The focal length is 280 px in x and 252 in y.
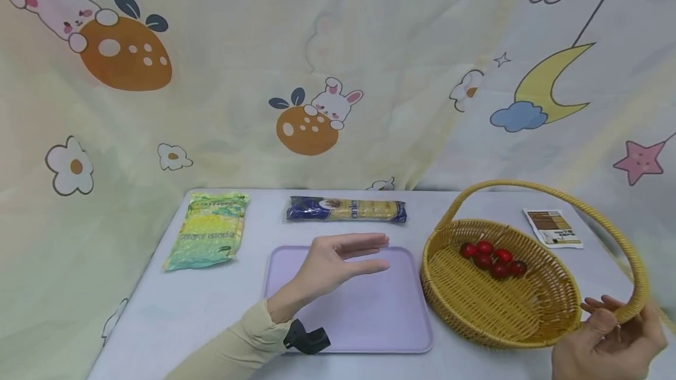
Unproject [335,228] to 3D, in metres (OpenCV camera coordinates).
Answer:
(-0.006, 0.098, 0.646)

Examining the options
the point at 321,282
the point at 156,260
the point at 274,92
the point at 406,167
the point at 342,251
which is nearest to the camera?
the point at 321,282

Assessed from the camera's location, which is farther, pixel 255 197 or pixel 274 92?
pixel 255 197

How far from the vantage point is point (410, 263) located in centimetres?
59.3

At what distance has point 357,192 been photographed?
74.9cm

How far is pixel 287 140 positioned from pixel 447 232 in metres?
0.40

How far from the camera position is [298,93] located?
0.51 metres

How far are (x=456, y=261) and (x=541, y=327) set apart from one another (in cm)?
17.0

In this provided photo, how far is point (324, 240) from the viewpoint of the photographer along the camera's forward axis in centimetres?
38.9

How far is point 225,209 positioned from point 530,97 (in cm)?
69.4

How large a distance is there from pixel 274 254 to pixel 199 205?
0.769 ft

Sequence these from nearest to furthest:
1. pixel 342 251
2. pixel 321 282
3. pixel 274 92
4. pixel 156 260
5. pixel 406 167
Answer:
pixel 321 282, pixel 342 251, pixel 274 92, pixel 156 260, pixel 406 167

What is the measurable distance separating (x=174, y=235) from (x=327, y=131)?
16.95 inches

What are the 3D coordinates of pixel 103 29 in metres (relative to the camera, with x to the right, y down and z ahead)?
(-0.353, -0.269, 0.396)

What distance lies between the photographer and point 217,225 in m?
0.61

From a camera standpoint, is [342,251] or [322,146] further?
[322,146]

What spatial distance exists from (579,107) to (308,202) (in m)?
0.60

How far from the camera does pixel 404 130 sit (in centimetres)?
60.0

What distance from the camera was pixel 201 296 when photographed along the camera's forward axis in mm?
519

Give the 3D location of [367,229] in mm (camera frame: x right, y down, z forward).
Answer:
(69, 102, 657)

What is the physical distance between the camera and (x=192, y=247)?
0.57 m

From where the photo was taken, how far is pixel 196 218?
2.045 ft

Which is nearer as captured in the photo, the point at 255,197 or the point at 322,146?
the point at 322,146
